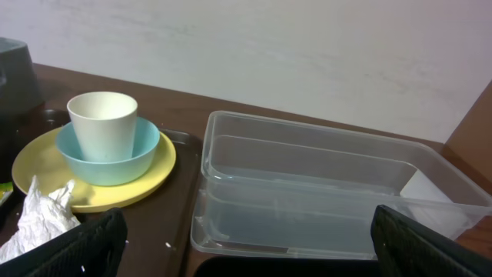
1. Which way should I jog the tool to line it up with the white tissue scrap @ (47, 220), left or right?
For the white tissue scrap @ (47, 220), it's left.
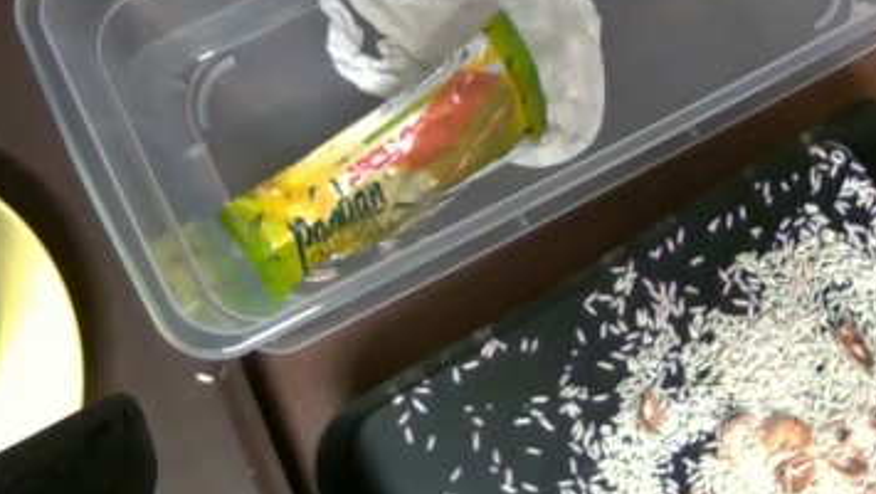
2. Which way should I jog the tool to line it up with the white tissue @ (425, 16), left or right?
For the white tissue @ (425, 16), it's left.
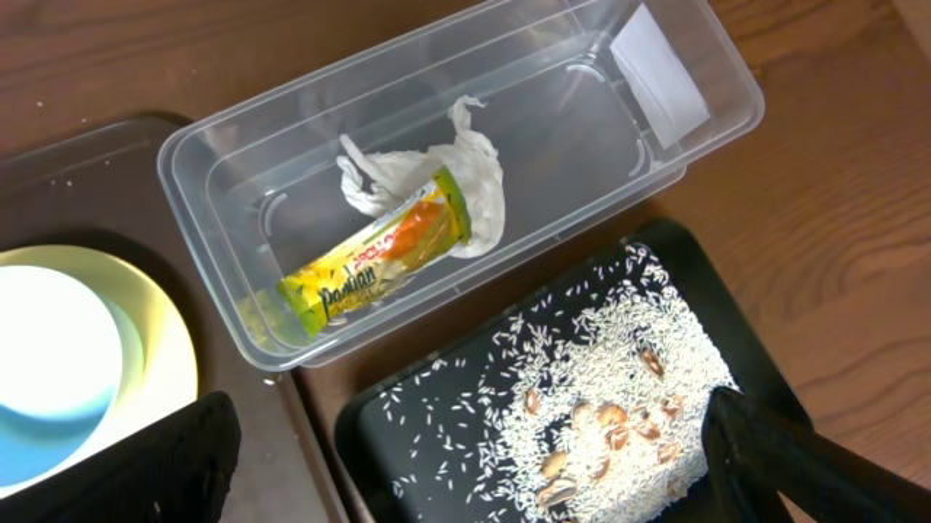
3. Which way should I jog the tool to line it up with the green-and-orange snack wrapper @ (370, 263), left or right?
For the green-and-orange snack wrapper @ (370, 263), it's left.
